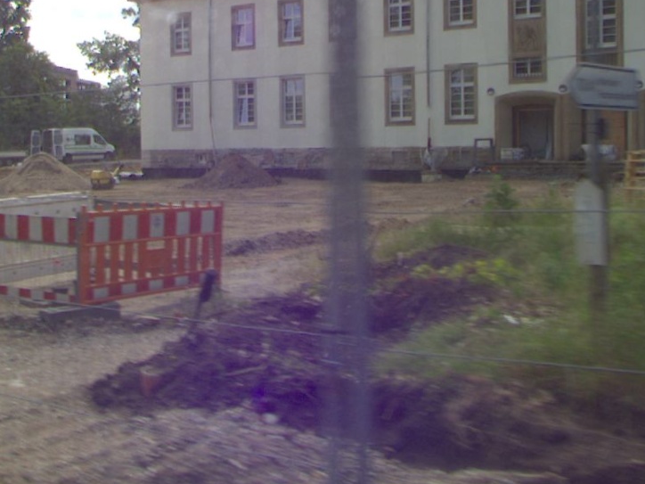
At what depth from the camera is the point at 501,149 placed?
37795 millimetres

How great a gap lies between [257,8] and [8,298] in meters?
36.1

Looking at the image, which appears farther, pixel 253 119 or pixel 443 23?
pixel 253 119

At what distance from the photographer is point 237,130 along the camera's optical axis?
45255 mm

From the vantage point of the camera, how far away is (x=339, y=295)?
24.3ft

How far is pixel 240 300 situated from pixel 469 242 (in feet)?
8.40

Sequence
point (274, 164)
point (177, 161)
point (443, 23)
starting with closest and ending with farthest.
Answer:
point (443, 23) → point (274, 164) → point (177, 161)

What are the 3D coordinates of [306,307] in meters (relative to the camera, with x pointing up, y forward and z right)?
(-0.50, 7.16, -0.14)

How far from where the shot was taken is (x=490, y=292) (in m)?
7.03

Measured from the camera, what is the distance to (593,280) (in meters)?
6.75

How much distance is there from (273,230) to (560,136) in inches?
833

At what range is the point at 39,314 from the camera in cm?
877

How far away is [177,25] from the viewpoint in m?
47.1

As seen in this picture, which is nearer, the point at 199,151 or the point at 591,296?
the point at 591,296

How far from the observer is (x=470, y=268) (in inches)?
308

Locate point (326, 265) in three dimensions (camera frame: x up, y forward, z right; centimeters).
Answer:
(-28, 1148, 3)

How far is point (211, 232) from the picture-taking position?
10187 millimetres

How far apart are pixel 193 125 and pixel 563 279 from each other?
135ft

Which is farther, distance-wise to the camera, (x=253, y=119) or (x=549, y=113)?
(x=253, y=119)

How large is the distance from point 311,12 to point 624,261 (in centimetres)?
3755

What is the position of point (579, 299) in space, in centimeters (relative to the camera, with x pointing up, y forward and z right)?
(-37, 645, 180)

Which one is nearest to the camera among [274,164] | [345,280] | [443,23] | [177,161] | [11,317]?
[11,317]

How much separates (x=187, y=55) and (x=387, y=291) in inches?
1633
